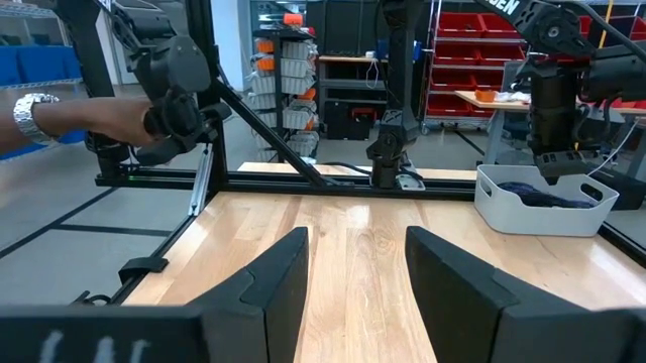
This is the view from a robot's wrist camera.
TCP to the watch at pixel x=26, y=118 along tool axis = 273 millimeters.
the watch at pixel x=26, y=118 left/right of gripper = Left.
